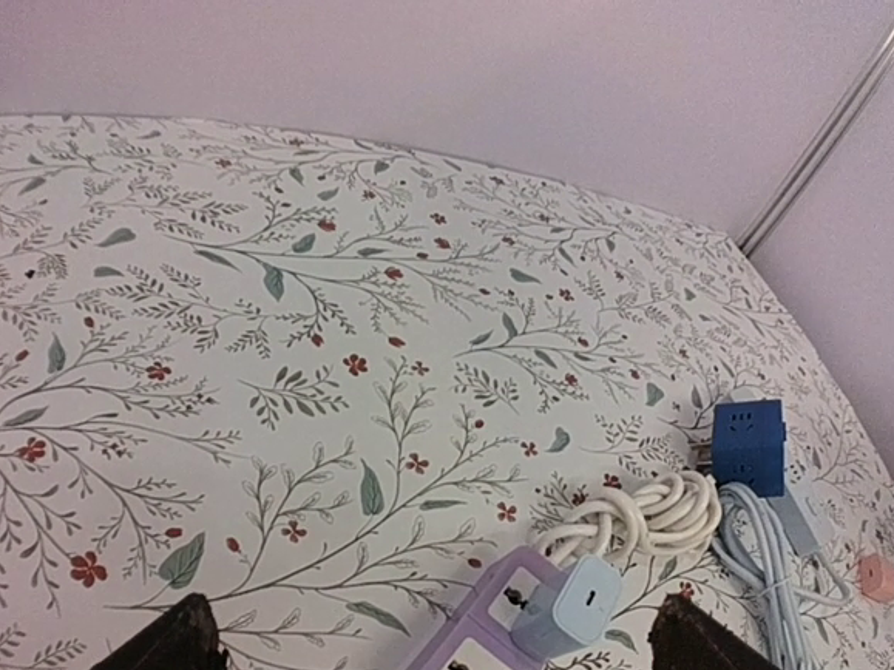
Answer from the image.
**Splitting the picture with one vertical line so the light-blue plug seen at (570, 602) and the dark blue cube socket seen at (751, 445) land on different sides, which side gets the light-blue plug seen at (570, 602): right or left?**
Left

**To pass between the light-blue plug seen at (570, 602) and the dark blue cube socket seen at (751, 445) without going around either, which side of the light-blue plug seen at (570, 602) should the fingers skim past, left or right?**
Right

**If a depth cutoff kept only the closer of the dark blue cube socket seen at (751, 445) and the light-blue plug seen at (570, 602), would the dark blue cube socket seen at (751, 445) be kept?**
No

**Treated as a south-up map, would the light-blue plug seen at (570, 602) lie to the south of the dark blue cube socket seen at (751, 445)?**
No

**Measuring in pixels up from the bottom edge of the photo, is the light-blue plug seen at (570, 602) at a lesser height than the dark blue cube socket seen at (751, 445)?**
Yes

